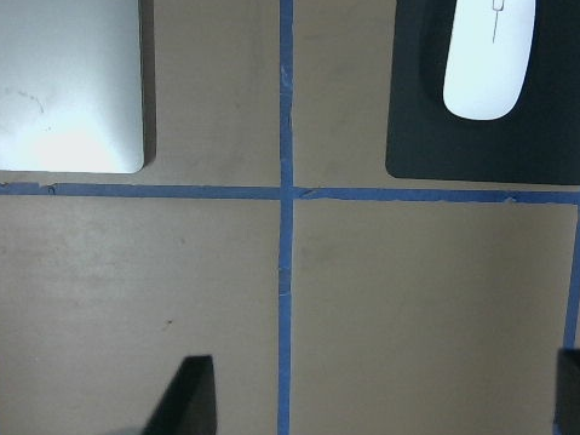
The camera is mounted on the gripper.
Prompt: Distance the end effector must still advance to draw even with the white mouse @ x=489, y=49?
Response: 254 mm

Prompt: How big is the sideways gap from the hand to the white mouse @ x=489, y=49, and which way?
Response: right by 93 mm

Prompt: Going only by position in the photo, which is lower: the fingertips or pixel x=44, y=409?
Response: pixel x=44, y=409

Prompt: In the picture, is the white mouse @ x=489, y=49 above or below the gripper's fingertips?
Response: above

